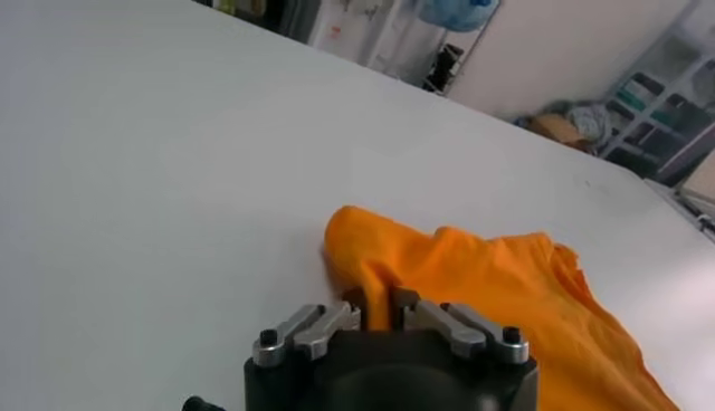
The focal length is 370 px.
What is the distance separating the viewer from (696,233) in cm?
75.7

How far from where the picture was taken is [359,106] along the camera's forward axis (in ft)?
1.553

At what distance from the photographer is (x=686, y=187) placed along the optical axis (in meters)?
0.880

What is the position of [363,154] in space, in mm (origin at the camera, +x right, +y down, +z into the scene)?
(6, -60, 389)

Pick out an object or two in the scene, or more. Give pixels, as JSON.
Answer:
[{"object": "orange fabric", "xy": [480, 279]}]

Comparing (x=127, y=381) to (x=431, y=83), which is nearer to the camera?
(x=127, y=381)

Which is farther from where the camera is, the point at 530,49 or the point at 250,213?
the point at 530,49

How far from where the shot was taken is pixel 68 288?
0.174 metres

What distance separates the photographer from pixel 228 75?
385mm

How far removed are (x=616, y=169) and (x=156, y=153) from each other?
3.164 ft

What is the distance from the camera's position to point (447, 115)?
1.959 feet

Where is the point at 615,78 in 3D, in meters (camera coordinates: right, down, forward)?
(1.620, -0.835, 2.299)

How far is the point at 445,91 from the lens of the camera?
1.729 m

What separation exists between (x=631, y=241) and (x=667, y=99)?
2.326m

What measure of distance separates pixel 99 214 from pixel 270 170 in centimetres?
12.7

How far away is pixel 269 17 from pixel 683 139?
2.790m

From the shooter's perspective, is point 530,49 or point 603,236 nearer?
point 603,236

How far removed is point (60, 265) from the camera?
0.180 metres
